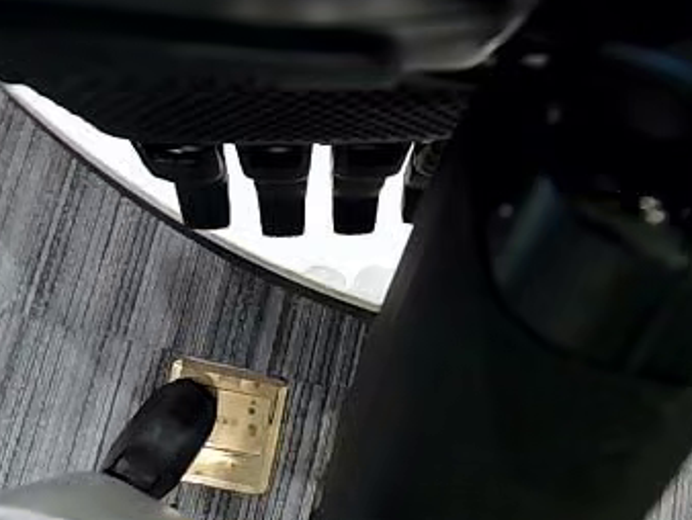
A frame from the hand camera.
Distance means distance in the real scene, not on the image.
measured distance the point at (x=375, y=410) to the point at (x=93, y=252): 60.4cm.
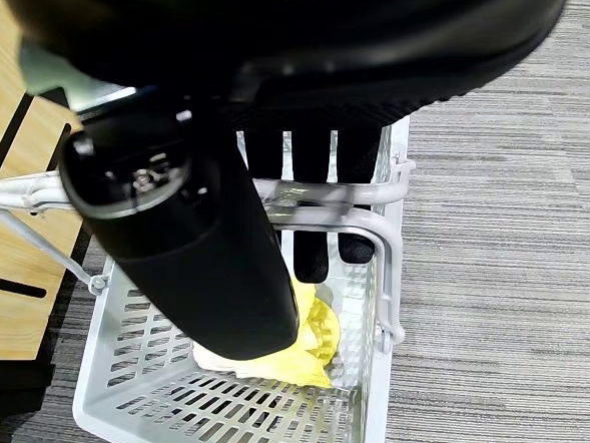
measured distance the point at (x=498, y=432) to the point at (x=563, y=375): 15.7cm.
